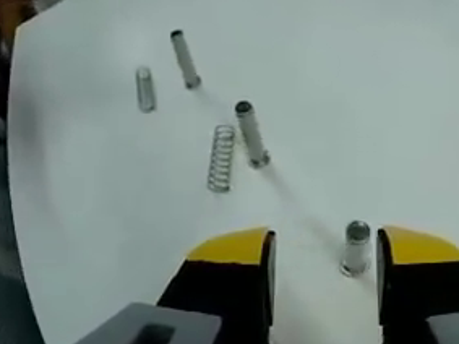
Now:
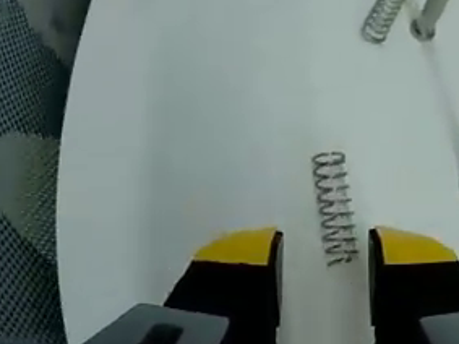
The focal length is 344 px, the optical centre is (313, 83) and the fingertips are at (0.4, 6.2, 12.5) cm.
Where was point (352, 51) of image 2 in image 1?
[207, 206]
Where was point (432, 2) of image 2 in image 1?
[247, 140]
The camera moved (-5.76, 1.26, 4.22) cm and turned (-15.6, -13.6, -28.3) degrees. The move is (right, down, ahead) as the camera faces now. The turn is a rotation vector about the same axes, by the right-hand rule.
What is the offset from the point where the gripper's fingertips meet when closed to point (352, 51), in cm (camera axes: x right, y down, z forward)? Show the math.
Match in image 1: (207, 206)
Lens distortion: too large to triangulate
Depth ≈ 19.7 cm
Right of the camera = (x - centre x) · depth / focal length = (352 - 313) · 19.7 / 344 = 2.2 cm
Down from the camera = (y - centre y) · depth / focal length = (51 - 83) · 19.7 / 344 = -1.8 cm
Offset = (right, down, depth) - fingertips = (2.2, -1.8, 19.7) - (0.4, 6.2, 12.5) = (1.8, -8.0, 7.2) cm
Between the fingers? no
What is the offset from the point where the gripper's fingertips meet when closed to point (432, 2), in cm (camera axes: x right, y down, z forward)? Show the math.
Match in image 1: (247, 140)
Lens distortion: too large to triangulate
Depth ≈ 18.6 cm
Right of the camera ≈ 6.8 cm
Down from the camera ≈ -4.7 cm
Offset = (right, down, depth) - fingertips = (6.8, -4.7, 18.6) - (0.4, 6.2, 12.5) = (6.4, -10.9, 6.1) cm
Between the fingers? no
